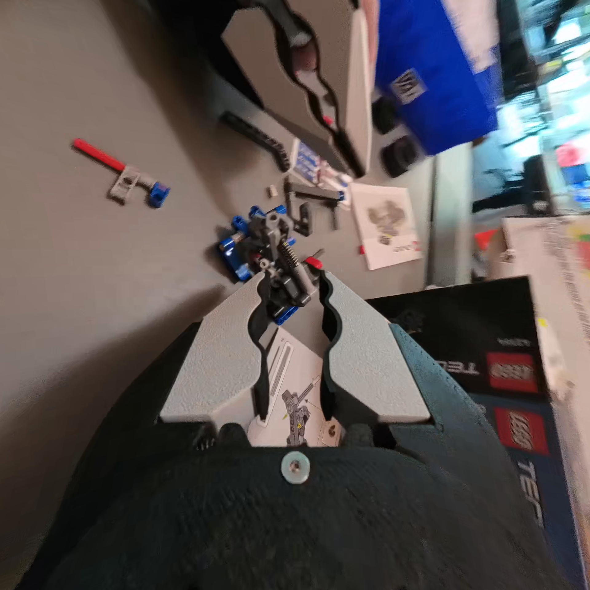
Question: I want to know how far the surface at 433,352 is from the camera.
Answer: The surface at 433,352 sits about 173 mm away.

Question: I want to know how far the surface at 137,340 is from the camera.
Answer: The surface at 137,340 sits about 140 mm away.

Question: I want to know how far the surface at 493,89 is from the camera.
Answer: The surface at 493,89 sits about 414 mm away.

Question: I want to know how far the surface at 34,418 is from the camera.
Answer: The surface at 34,418 sits about 112 mm away.

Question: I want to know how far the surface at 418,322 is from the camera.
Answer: The surface at 418,322 sits about 185 mm away.

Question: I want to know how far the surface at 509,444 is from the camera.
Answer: The surface at 509,444 sits about 137 mm away.

